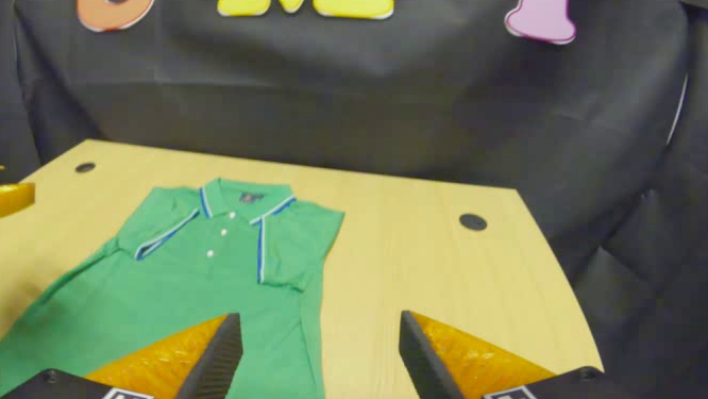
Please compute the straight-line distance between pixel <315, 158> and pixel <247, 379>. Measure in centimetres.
about 51.9cm
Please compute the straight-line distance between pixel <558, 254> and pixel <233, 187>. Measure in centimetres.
about 82.6cm
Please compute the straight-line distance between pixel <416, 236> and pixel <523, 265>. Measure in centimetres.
about 18.7cm
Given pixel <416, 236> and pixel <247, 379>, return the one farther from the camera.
pixel <416, 236>
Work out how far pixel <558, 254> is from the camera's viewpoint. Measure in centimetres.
about 79.1cm
